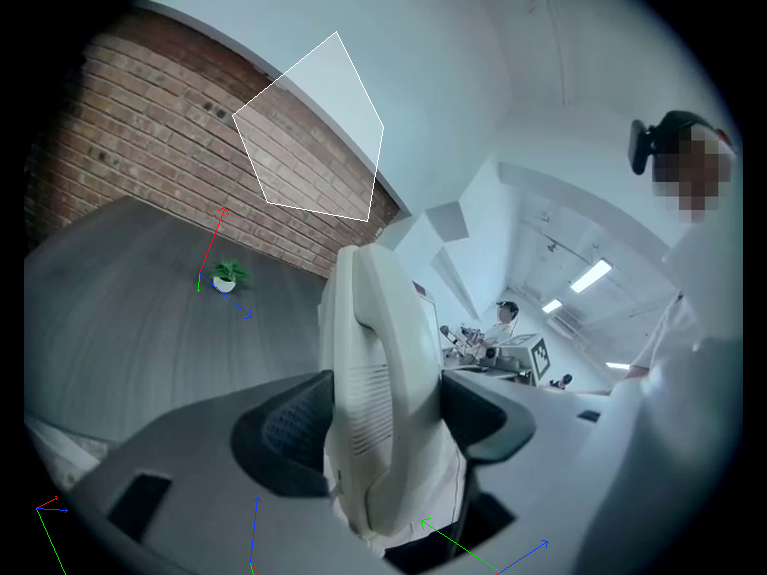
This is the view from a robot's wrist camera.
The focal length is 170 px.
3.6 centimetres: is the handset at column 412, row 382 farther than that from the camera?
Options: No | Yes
Yes
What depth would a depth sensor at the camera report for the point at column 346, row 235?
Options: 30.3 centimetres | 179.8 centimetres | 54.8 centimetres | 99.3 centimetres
99.3 centimetres
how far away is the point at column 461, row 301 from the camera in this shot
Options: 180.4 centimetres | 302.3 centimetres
302.3 centimetres
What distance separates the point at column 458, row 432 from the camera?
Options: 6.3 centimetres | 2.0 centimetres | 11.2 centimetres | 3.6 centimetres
6.3 centimetres
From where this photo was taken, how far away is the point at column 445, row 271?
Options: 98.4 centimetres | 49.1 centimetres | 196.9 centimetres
196.9 centimetres
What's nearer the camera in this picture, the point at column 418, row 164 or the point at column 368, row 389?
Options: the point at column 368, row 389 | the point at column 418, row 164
the point at column 368, row 389
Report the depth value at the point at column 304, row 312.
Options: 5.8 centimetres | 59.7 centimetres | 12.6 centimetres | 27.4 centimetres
59.7 centimetres
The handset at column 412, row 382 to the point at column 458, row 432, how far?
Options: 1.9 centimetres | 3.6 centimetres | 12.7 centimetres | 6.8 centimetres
3.6 centimetres
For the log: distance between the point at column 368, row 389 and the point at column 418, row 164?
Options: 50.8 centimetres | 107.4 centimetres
107.4 centimetres
